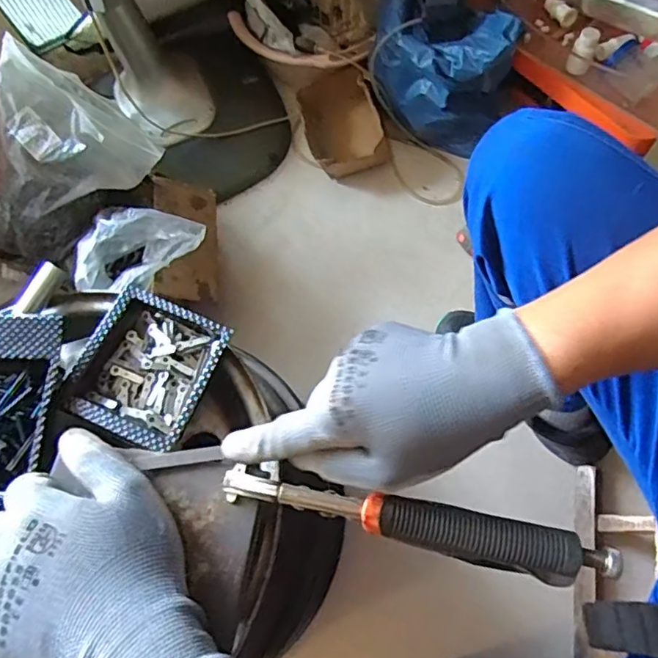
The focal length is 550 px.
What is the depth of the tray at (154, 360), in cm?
47.5
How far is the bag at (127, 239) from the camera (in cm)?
70.5
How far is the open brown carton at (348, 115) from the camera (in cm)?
97.2
